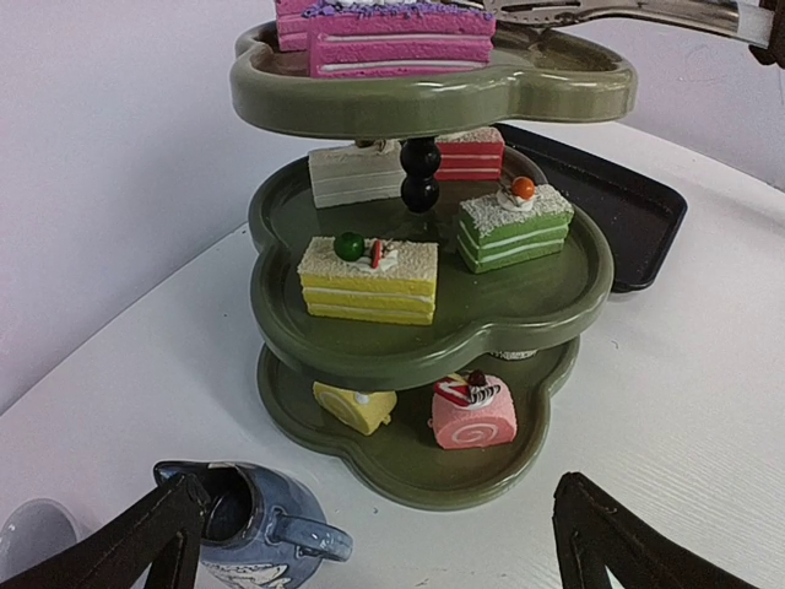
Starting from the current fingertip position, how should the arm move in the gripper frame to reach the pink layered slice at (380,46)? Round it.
0 cm right, 11 cm up and 10 cm forward from the fingertips.
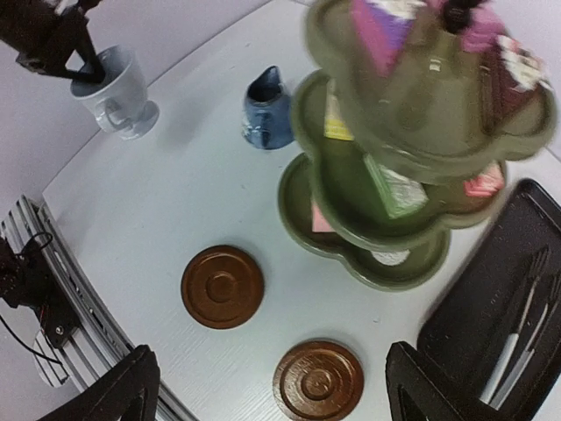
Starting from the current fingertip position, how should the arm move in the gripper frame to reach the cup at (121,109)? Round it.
16 cm left, 6 cm up and 25 cm forward from the fingertips.
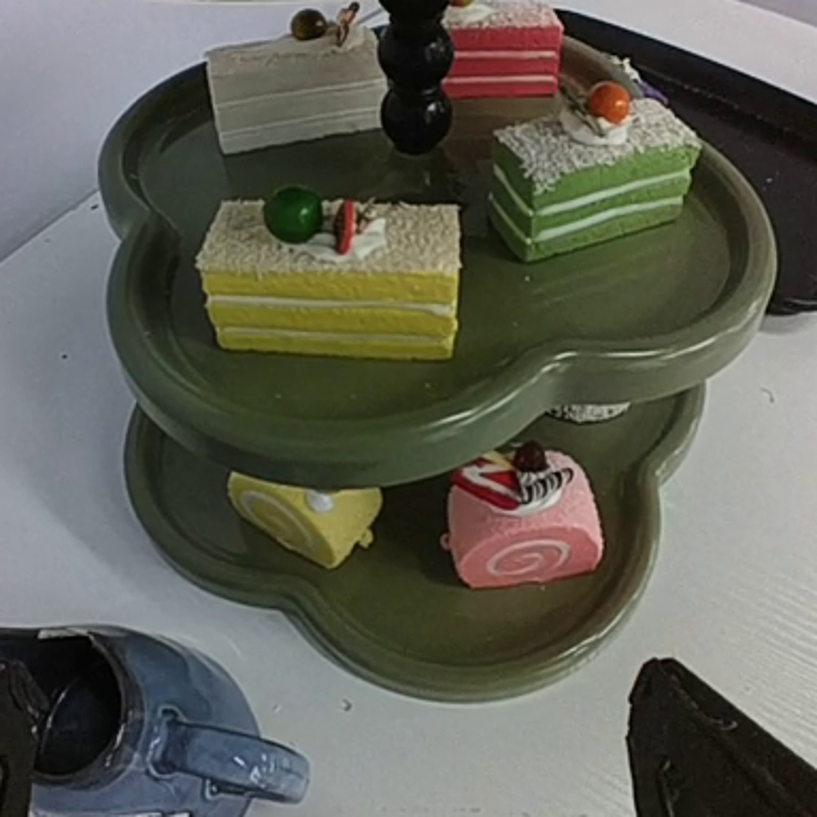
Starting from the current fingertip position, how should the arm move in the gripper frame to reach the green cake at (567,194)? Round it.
7 cm right, 4 cm up and 14 cm forward from the fingertips.
